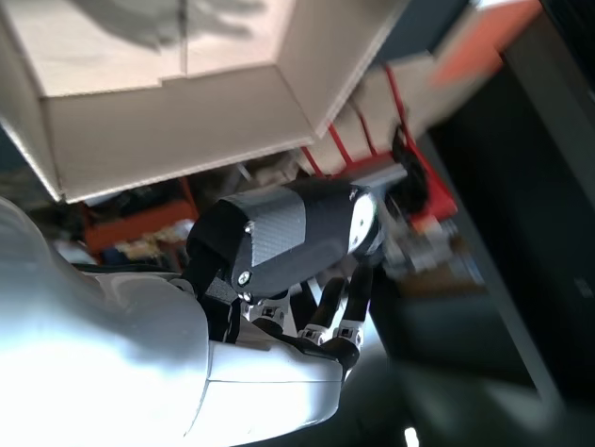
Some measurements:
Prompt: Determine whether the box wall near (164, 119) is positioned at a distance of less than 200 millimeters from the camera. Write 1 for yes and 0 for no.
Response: 0

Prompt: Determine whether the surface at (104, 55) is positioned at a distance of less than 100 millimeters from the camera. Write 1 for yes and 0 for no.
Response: 0

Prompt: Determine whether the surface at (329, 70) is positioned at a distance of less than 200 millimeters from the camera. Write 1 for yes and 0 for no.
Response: 0

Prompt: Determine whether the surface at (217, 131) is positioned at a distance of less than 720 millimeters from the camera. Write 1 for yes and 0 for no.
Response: 1

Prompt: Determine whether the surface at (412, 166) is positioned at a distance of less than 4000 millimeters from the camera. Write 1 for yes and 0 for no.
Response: 1

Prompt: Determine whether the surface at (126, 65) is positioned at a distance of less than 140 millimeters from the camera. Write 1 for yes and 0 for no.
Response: 0

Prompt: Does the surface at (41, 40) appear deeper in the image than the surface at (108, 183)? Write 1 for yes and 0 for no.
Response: 0

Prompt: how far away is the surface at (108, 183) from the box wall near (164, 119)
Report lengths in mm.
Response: I'd say 74 millimeters.

